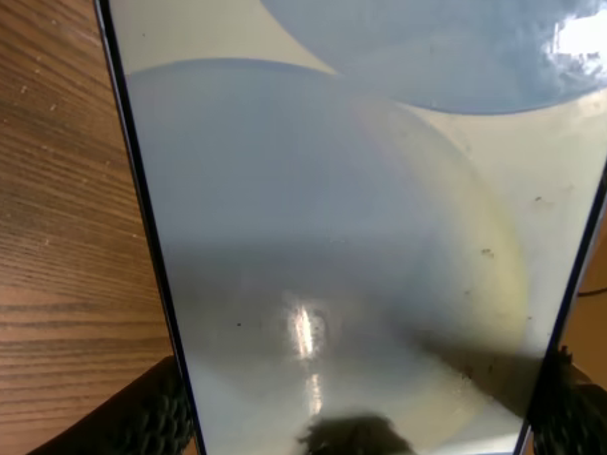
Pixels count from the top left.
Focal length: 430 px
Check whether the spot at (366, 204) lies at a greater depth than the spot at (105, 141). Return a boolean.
False
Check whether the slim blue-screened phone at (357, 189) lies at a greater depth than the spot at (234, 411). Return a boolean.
False
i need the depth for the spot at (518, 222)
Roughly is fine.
Around 7 cm.
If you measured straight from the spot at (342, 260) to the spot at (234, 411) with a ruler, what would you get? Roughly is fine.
Around 4 cm.
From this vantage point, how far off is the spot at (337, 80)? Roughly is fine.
Around 6 cm.
